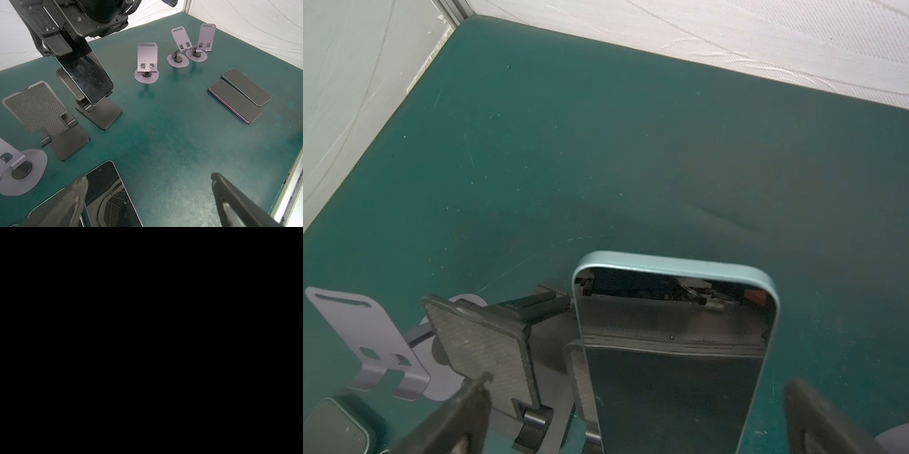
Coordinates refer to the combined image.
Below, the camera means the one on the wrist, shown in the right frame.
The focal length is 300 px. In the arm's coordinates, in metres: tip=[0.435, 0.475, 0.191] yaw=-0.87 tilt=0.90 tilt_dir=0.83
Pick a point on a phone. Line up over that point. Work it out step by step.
Phone: at (675, 383)
Spot straight below the gripper: (647, 389)
Gap right in the picture ≈ 0.012 m
Gap up in the picture ≈ 0.002 m
Picture right, in the arm's axes = (cos(yaw), sin(yaw)) = (cos(-0.87), sin(-0.87)) = (0.645, -0.764)
Picture up, in the arm's axes = (-sin(yaw), cos(yaw)) = (0.764, 0.645)
Move = gap right * picture right + gap up * picture up = 0.012 * (0.645, -0.764) + 0.002 * (0.764, 0.645) = (0.009, -0.008) m
Goal = tip + move = (0.435, 0.475) + (0.009, -0.008) = (0.444, 0.467) m
Distance to move = sqrt(0.009^2 + (-0.008)^2) = 0.012 m
Lined up before the move (within 0.02 m)? 0.012 < 0.02, so yes
